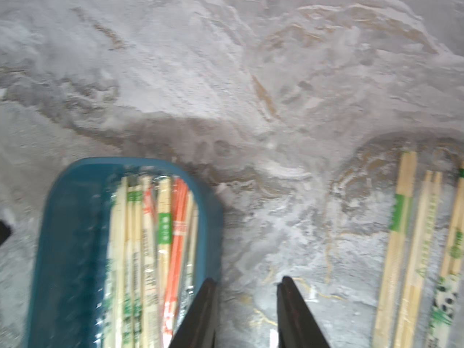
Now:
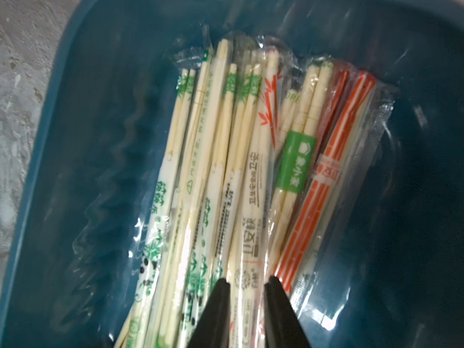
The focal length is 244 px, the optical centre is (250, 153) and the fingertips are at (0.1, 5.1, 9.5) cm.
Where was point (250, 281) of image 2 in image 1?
[153, 300]
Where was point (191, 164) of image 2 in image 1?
[118, 243]
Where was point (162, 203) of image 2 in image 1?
[109, 271]
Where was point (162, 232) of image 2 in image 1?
[111, 287]
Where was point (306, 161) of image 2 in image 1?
[169, 226]
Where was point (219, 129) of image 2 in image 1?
[127, 221]
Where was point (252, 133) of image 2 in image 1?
[141, 219]
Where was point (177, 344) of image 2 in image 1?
out of view
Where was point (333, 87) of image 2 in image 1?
[173, 186]
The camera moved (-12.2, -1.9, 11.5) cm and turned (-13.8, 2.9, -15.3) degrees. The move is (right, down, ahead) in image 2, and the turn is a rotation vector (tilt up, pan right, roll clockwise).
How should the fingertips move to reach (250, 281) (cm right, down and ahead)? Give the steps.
Match in image 1: (153, 300)
Lens distortion: small
Without the rotation = (153, 300) rotated by (13.8, -2.9, 15.3) degrees = (123, 203)
Disparity in x = 123 - 250 = -127 px
Pixels from centre = 123 - 250 = -127 px
Depth = (focal length · move right - pixels from centre · move ahead) / disparity = (244 · (-12.2) - (-127) · 11.5) / (-127) = (-2976.8 - (-1460.5)) / (-127) = -1516.3 / (-127) = 11.9 cm
Right of the camera ≈ 0.0 cm
Down from the camera ≈ 5.9 cm
From the fingertips = (right, down, depth) - fingertips = (0.0, 5.9, 11.9) - (0.1, 5.1, 9.5) = (-0.1, 0.8, 2.4) cm
If I closed now, would that point be between the fingertips? no
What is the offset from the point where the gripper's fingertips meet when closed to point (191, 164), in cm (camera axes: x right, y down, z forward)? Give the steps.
Match in image 1: (118, 243)
Lens distortion: small
Without the rotation = (118, 243) rotated by (13.8, -2.9, 15.3) degrees = (96, 145)
Disparity in x = 96 - 191 = -95 px
Pixels from centre = 96 - 250 = -154 px
Depth = (focal length · move right - pixels from centre · move ahead) / disparity = (244 · (-12.2) - (-154) · 11.5) / (-95) = (-2976.8 - (-1771)) / (-95) = -1205.8 / (-95) = 12.7 cm
Right of the camera = (x - centre x) · depth / focal length = (191 - 250) · 12.7 / 244 = -3.1 cm
Down from the camera = (y - centre y) · depth / focal length = (164 - 153) · 12.7 / 244 = 0.6 cm
From the fingertips = (right, down, depth) - fingertips = (-3.1, 0.6, 12.7) - (0.1, 5.1, 9.5) = (-3.2, -4.5, 3.2) cm
If I closed now, would that point be between the fingertips? no
